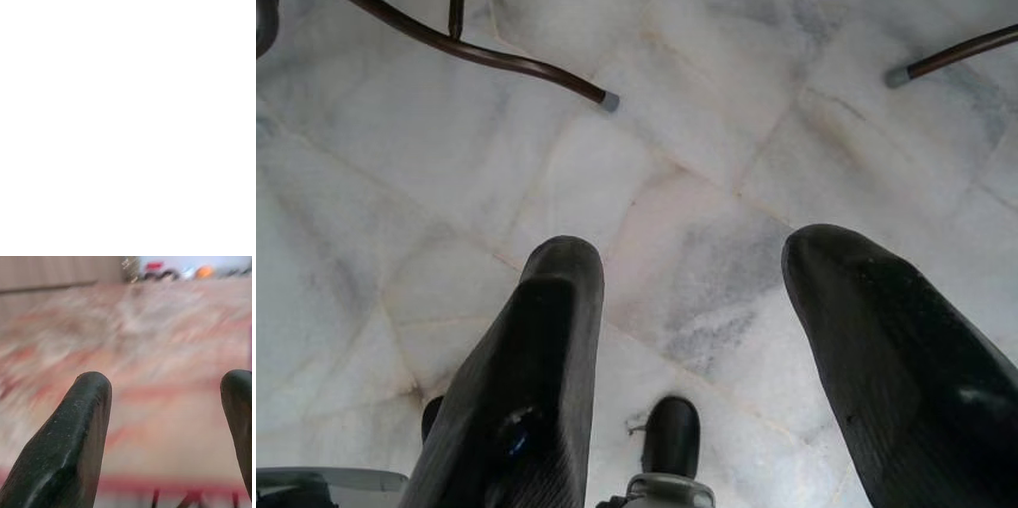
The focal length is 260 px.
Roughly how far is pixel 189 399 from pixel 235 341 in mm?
180

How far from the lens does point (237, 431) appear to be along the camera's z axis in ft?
0.286

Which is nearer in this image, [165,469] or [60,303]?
[165,469]

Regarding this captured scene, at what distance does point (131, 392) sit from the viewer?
1.043 feet

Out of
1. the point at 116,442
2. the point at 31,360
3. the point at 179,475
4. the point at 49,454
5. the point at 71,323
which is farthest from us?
the point at 71,323

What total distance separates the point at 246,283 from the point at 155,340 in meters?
0.546

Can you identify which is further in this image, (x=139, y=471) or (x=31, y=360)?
(x=31, y=360)

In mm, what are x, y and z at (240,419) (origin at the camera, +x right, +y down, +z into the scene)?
(38, 13, 82)

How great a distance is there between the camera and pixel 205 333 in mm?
449

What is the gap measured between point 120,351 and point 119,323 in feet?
0.479

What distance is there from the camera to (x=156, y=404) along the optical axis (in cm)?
29.1

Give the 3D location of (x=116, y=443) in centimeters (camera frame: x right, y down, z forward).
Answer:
(-0.9, 5.8, 24.8)

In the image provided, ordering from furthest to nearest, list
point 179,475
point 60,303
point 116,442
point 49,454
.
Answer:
point 60,303 > point 116,442 > point 179,475 > point 49,454

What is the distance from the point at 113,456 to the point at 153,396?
9.4cm

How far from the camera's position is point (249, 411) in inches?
2.93

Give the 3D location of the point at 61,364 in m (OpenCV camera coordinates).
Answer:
(-0.101, -0.028, 0.418)

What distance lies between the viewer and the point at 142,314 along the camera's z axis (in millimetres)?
590

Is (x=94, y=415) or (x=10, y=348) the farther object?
(x=10, y=348)

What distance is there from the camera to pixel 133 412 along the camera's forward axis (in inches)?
11.17

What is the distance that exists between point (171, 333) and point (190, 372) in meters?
0.148

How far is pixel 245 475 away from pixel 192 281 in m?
0.881

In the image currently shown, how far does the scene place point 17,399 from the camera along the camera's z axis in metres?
0.343

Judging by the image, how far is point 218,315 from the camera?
52.5cm
